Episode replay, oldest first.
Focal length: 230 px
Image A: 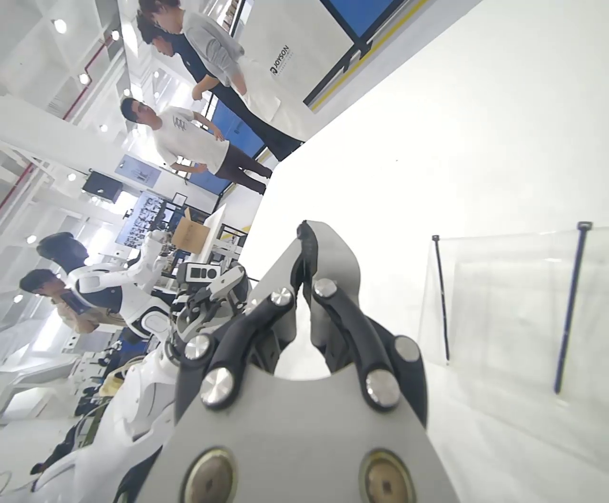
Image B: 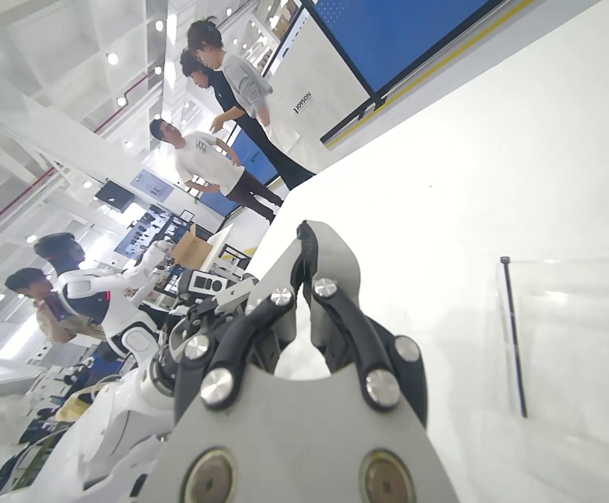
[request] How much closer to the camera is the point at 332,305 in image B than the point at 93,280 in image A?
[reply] 110.9 cm
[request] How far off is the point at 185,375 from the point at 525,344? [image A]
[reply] 20.1 cm
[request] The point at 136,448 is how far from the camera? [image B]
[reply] 25.2 cm
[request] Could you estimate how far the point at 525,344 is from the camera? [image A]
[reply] 14.4 cm
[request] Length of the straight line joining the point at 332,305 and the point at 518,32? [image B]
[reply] 212.5 cm
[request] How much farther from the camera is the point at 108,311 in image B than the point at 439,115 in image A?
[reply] 97.9 cm
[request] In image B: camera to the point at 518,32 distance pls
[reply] 126.8 cm
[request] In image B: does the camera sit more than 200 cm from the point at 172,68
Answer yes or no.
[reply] yes
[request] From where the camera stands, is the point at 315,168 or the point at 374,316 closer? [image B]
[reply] the point at 374,316
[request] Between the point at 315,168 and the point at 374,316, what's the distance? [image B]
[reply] 166.2 cm
